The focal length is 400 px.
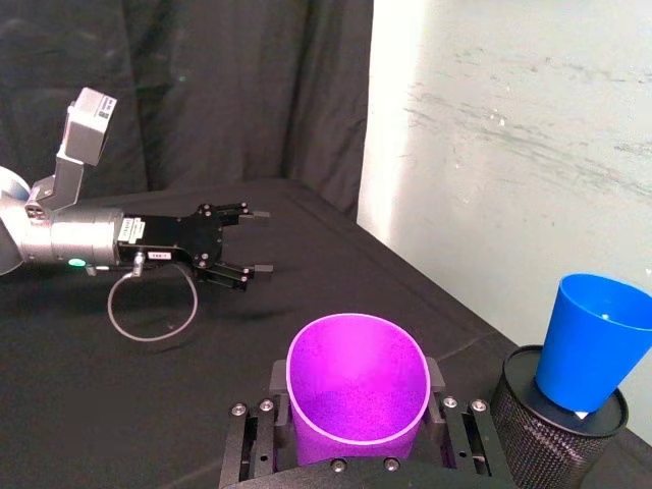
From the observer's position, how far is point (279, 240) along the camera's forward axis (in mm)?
658

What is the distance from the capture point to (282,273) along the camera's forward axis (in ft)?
1.892

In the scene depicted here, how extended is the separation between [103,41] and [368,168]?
72.6 cm

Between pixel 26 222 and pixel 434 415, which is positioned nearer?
pixel 434 415

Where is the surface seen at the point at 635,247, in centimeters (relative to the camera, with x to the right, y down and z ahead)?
(45.7, 0.3, 58.5)

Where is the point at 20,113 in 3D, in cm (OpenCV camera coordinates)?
(-49.0, -21.2, 64.0)

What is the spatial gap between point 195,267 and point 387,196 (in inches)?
31.70

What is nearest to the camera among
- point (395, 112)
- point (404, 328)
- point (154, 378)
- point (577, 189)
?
point (154, 378)

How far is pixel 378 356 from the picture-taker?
16.6 centimetres

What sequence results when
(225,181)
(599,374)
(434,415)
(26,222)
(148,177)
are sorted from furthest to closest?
(225,181) > (148,177) > (26,222) > (599,374) > (434,415)

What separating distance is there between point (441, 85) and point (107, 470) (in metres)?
0.875

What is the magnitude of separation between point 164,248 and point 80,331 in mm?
155

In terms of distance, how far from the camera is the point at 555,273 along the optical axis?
705 millimetres

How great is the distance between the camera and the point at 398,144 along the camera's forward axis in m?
1.032

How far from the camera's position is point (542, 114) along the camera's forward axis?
0.676 meters

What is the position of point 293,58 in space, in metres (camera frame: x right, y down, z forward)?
(-0.064, -0.380, 0.813)

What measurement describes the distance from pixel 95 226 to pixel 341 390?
1.006ft

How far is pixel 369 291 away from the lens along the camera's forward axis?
21.79 inches

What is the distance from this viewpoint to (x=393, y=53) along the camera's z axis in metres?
0.987

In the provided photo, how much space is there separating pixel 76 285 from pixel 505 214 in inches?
28.70

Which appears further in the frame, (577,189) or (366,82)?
(366,82)

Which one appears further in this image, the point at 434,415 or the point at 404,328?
the point at 404,328

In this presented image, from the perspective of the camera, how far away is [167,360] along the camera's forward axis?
1.362ft
